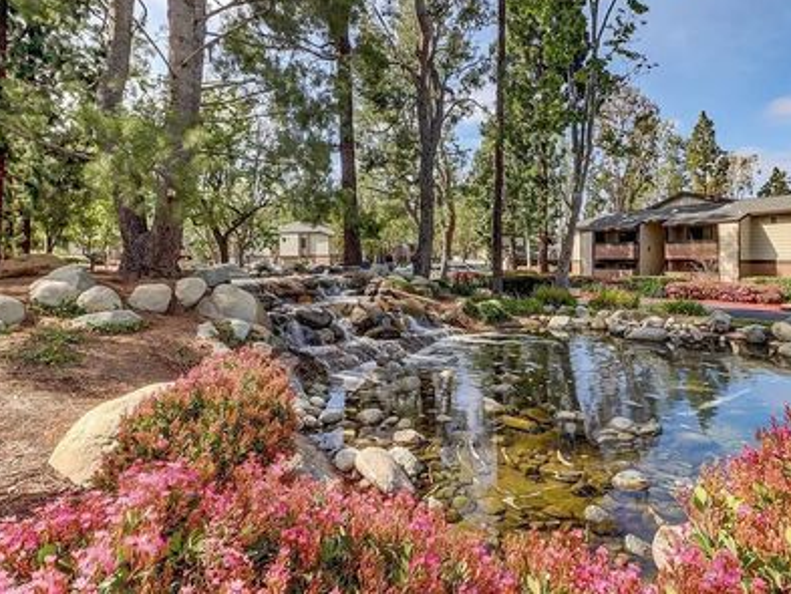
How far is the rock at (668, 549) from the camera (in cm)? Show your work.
Edges: (674, 524), (657, 569)
Real span ~ 36.8 cm
Span in pixels = sqrt((674 - 657)**2 + (569 - 524)**2) = 48 px
Focal length ~ 490 px
Distance = focal length * real span / span in pixels = 490 * 36.8 / 48 = 375.7 cm
